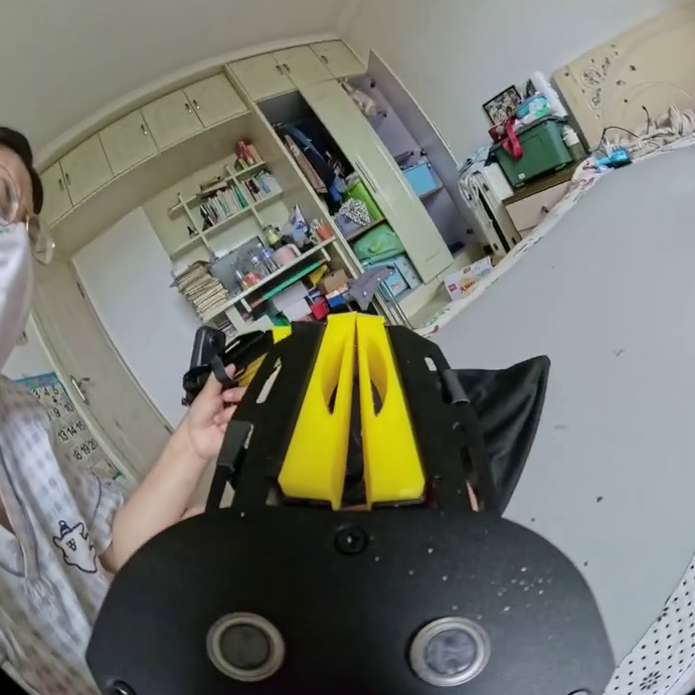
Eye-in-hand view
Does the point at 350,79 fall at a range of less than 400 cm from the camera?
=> yep
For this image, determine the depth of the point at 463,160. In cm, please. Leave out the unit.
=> 215
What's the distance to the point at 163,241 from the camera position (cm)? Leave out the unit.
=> 237
